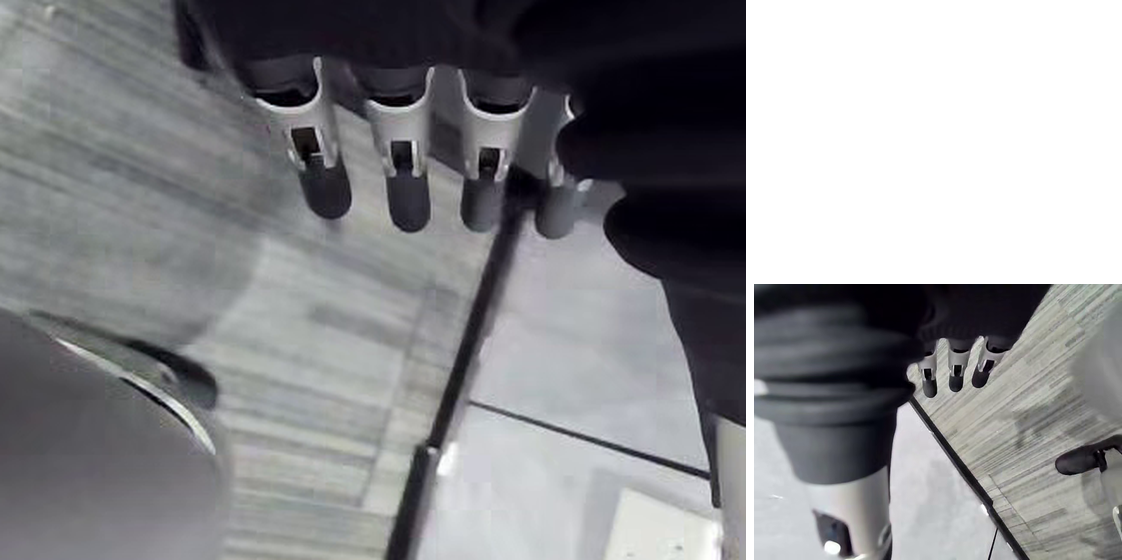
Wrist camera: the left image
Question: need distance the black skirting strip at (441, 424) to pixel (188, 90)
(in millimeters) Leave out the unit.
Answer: 507

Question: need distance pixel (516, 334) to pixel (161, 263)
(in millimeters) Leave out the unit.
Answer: 418

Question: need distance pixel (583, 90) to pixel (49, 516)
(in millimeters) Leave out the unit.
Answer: 138

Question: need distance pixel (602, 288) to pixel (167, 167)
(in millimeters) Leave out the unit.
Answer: 482

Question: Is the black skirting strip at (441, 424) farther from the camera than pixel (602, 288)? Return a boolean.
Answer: True

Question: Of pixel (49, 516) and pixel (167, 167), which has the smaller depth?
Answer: pixel (49, 516)

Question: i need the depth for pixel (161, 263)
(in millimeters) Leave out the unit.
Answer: 604

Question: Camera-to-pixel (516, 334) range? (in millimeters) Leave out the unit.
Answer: 653

